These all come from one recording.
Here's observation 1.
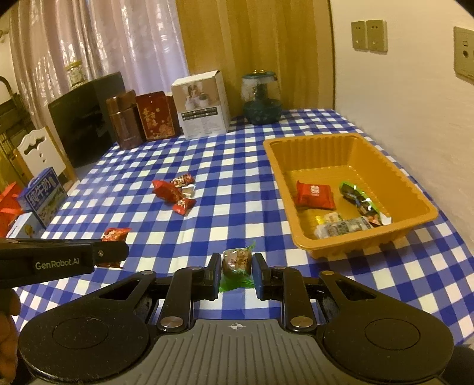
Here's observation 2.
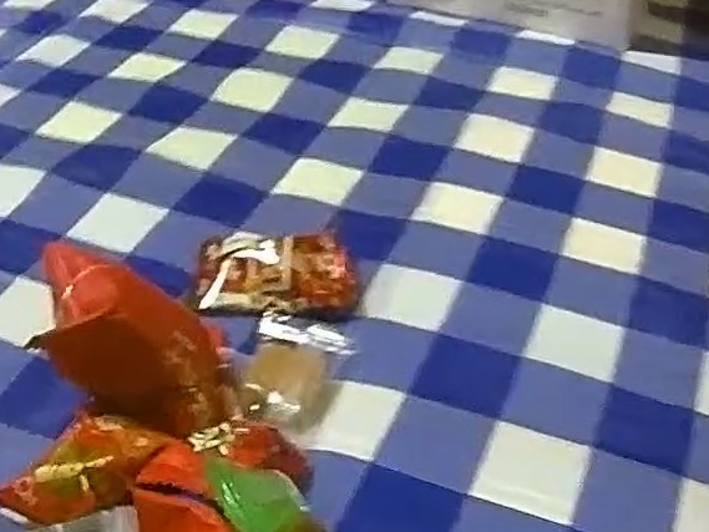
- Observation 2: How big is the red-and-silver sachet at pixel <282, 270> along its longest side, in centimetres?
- End to end, the red-and-silver sachet at pixel <282, 270> spans about 5.4 cm.
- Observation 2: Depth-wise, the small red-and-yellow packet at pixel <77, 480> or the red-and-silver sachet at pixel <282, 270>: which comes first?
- Looking at the small red-and-yellow packet at pixel <77, 480> and the red-and-silver sachet at pixel <282, 270>, the camera sits closer to the small red-and-yellow packet.
